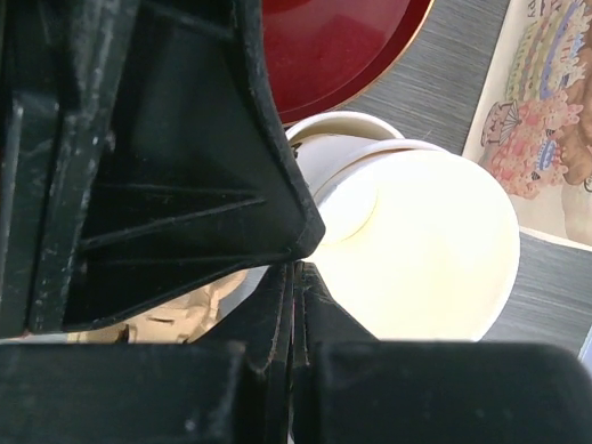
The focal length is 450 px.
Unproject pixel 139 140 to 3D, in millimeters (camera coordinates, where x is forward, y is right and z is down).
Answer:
(83, -29, -15)

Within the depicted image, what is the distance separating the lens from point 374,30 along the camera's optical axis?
0.341 metres

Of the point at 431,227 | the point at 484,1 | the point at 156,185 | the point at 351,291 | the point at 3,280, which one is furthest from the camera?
the point at 484,1

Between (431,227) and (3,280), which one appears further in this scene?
(431,227)

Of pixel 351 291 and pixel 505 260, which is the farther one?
pixel 351 291

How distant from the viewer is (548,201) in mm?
269

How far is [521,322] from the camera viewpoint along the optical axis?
1.374 feet

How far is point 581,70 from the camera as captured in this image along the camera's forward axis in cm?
26.5

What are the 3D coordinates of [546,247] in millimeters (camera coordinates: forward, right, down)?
(407, 232, 23)

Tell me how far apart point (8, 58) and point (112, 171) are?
0.026 m

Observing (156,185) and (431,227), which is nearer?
(156,185)

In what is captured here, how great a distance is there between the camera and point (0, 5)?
0.063 meters

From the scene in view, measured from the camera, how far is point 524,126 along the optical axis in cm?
30.7

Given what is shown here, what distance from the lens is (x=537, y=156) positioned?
287mm

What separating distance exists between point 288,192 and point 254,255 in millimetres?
22

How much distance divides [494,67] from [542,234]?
0.161 metres

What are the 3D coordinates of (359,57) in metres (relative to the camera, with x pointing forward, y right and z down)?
(0.343, 0.050, -0.127)

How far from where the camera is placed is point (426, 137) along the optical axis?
0.369m

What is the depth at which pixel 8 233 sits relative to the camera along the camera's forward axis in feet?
0.219

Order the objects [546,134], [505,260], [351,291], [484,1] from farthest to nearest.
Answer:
[484,1] > [546,134] > [351,291] > [505,260]

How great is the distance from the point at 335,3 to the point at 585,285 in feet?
1.139

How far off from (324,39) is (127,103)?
290 millimetres

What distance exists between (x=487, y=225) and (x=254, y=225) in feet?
0.315
